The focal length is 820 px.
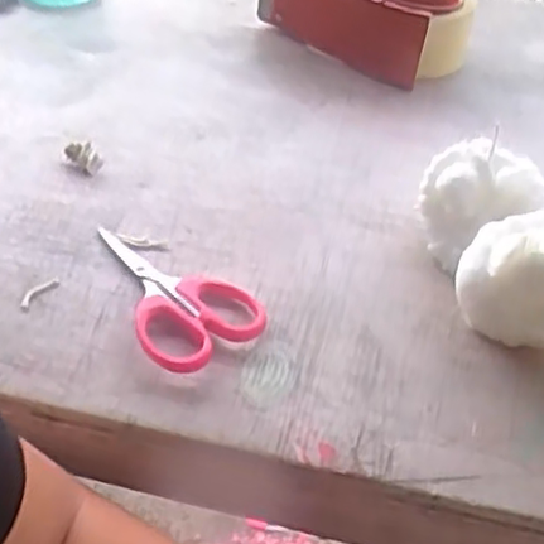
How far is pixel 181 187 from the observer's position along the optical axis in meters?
0.491

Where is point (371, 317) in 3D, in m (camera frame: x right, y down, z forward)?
(0.052, 0.024, 0.422)

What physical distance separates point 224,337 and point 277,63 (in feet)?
0.993

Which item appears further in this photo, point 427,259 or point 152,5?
point 152,5

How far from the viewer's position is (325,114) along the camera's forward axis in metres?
0.570

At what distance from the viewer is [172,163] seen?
51.0 centimetres

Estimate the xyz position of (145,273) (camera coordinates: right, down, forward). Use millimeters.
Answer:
(-66, 1, 431)

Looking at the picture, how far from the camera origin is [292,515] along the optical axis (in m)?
0.373

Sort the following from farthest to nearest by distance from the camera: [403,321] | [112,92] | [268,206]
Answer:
[112,92], [268,206], [403,321]

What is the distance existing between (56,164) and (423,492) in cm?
29.8

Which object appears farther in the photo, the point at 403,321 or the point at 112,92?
the point at 112,92

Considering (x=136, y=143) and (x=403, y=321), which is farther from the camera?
(x=136, y=143)

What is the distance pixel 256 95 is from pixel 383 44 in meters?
0.111

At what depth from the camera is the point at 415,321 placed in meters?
0.422

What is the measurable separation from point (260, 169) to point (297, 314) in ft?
0.418

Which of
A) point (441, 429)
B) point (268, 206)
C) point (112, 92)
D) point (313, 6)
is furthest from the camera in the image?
point (313, 6)

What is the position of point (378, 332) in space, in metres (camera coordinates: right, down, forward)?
(0.054, 0.031, 0.415)

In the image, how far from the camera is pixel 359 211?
1.591 ft

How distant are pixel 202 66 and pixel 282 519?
358 millimetres

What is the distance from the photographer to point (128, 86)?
574 millimetres

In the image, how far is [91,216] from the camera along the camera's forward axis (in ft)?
1.522

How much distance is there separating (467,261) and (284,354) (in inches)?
3.95

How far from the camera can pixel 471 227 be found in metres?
0.435
